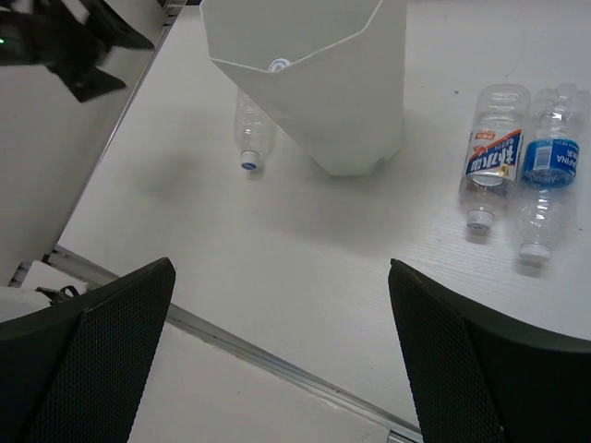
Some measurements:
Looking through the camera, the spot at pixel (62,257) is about 787 millimeters away.
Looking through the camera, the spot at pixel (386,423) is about 455 millimeters away.
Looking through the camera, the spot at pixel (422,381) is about 110 millimeters away.
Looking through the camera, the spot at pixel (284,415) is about 499 millimeters away.
